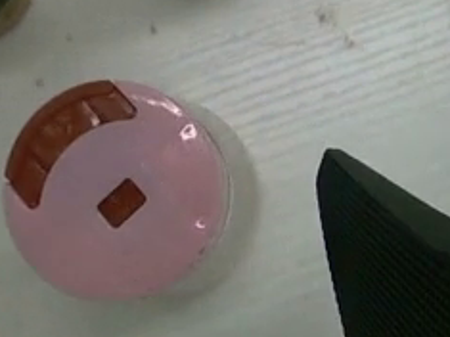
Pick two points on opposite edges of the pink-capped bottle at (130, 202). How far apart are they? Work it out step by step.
Actual size ≈ 4.4 cm
Endpoints: (130, 83), (130, 297)
Size in the image = 297 - 83 = 214 px
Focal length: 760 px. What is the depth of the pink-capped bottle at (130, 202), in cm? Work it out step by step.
Distance = focal length · actual size / size in the image = 760 · 4.4 / 214 = 15.6 cm
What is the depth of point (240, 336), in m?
0.251
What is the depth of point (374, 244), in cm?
11.5
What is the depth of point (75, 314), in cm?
25.9
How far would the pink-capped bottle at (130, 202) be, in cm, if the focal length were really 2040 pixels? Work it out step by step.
Distance = focal length · actual size / size in the image = 2040 · 4.4 / 214 = 41.9 cm
